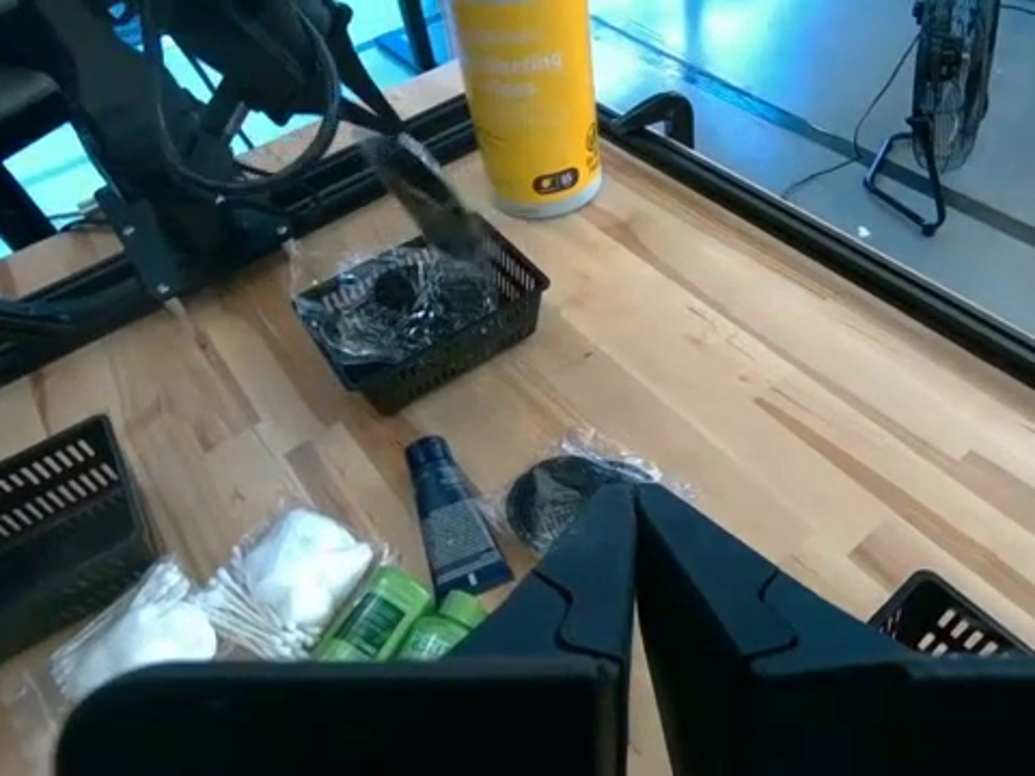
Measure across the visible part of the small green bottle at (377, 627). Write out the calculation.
Physical size ≈ 3.3 cm
Edges: (352, 608), (398, 644)
Size in the image = √((398 − 352)² + (644 − 608)²) = 58 px
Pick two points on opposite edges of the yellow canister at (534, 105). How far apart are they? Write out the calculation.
Physical size ≈ 10.0 cm
Edges: (471, 111), (594, 101)
Size in the image = √((594 − 471)² + (111 − 101)²) = 123 px
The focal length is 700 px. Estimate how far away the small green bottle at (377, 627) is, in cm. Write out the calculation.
Depth = focal length × physical size ÷ size in the image = 700 × 3.3 ÷ 58 = 39.8 cm
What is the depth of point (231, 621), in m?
0.391
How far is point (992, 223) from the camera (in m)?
1.876
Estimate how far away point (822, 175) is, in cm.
208.9
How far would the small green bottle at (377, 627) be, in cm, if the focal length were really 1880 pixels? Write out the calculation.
Depth = focal length × physical size ÷ size in the image = 1880 × 3.3 ÷ 58 = 107.0 cm
